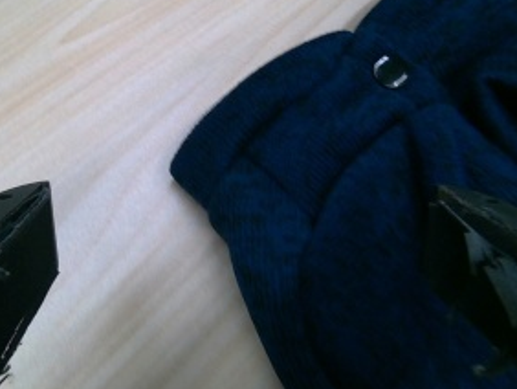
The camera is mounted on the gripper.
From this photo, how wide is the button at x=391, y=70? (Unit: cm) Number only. 1.2
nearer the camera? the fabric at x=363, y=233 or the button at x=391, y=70 fabric
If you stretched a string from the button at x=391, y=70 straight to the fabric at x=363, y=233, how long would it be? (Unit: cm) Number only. 6.6
